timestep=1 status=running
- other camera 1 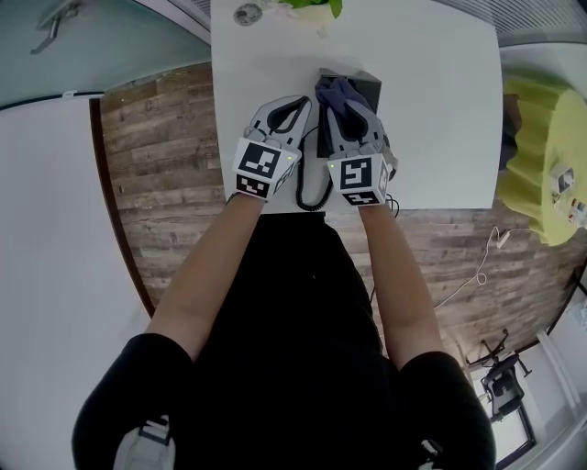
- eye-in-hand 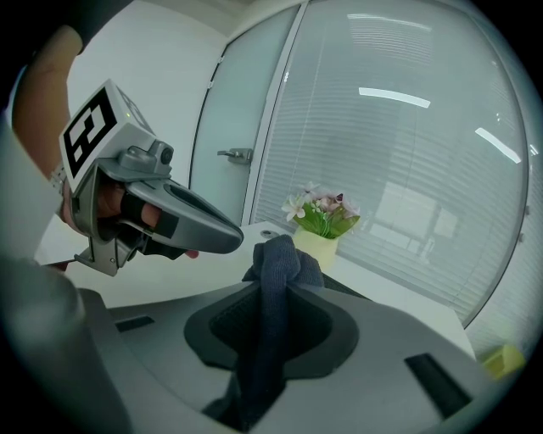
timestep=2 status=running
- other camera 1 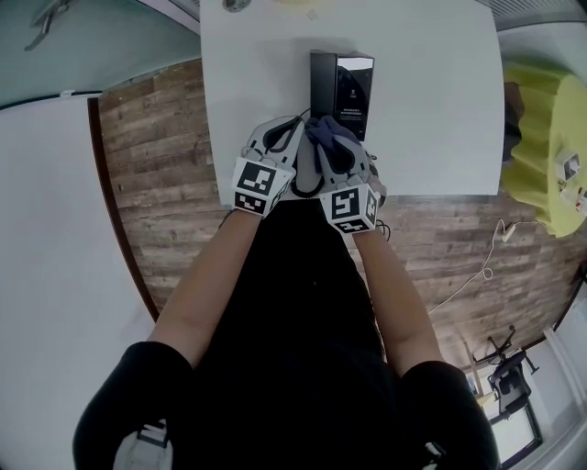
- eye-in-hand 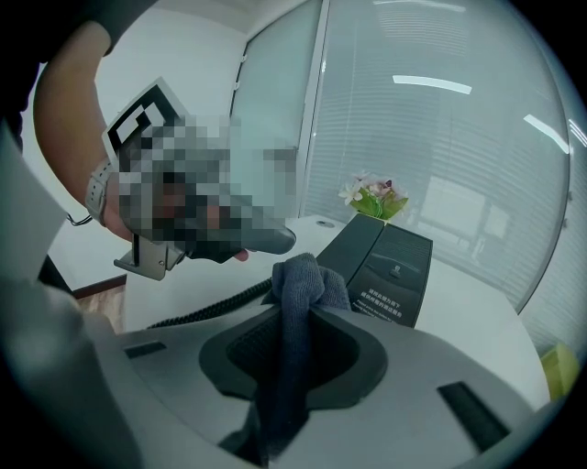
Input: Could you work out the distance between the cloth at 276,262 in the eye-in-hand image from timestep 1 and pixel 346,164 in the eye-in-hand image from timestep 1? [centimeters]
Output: Around 40.0 cm, point to point.
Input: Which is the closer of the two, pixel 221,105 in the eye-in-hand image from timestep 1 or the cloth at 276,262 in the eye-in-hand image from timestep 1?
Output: Pretty sure it's the cloth at 276,262 in the eye-in-hand image from timestep 1.
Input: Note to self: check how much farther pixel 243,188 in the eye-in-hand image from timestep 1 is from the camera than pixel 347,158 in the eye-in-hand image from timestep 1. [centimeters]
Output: Around 29.4 cm deeper.
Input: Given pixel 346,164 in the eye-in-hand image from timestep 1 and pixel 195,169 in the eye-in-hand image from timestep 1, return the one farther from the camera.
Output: My answer is pixel 195,169 in the eye-in-hand image from timestep 1.
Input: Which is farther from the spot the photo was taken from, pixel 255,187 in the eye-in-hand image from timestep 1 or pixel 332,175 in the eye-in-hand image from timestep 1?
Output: Probably pixel 255,187 in the eye-in-hand image from timestep 1.
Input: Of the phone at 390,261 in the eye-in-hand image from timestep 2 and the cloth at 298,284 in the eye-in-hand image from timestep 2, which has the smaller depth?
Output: Should be the cloth.
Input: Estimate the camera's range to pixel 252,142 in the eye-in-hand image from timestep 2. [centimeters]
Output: That's 75.6 cm.
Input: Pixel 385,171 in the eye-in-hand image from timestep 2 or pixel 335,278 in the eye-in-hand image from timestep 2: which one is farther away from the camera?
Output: Pixel 385,171 in the eye-in-hand image from timestep 2 is further away.
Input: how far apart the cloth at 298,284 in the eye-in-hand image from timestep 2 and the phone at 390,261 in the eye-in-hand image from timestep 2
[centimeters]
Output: Somewhere around 11.0 cm.
